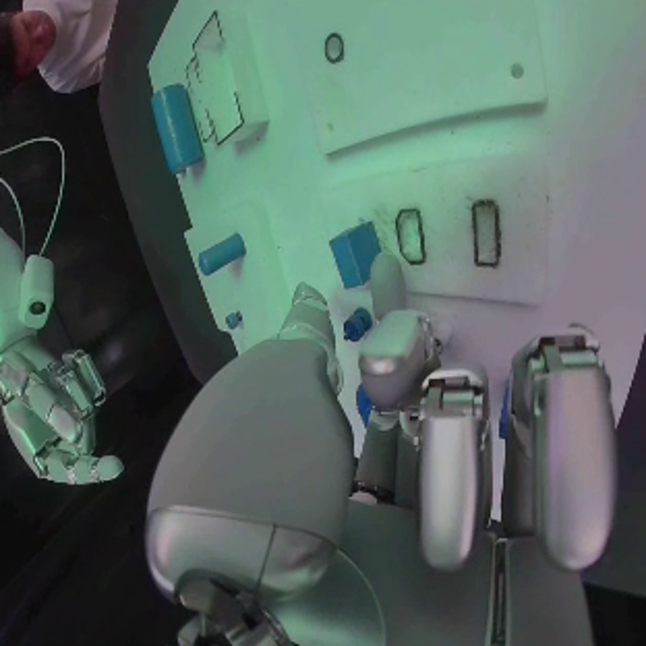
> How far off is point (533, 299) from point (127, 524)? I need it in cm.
As the crow flies, point (127, 524) to point (533, 299) is 108.2 cm.
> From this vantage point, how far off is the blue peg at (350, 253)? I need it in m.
The camera is separated from the blue peg at (350, 253) by 0.136 m.
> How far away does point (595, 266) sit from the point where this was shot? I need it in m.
Point (595, 266) appears at a camera distance of 0.083 m.
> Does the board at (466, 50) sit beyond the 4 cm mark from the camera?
Yep
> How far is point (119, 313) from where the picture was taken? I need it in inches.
From where the picture was taken, point (119, 313) is about 33.0 in away.
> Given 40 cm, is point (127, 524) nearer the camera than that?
Nope
